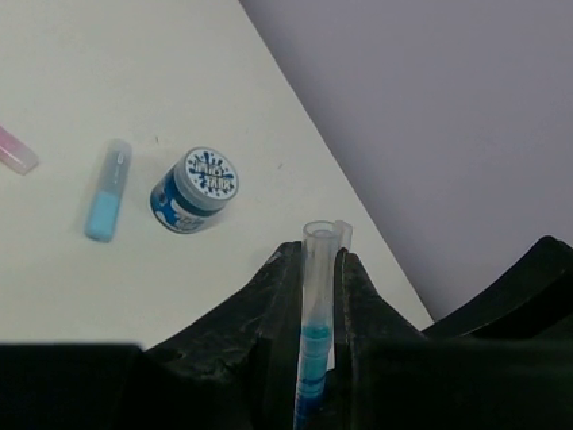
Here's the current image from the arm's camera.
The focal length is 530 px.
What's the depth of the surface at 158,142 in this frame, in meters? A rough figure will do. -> ~0.61 meters
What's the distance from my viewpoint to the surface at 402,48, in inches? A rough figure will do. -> ~29 inches
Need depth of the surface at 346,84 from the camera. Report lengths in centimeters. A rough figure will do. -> ~82 centimeters
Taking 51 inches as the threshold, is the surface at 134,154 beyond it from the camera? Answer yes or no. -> no
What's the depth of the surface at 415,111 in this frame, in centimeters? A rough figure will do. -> ~75 centimeters
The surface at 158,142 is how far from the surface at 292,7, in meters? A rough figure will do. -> ~0.38 meters
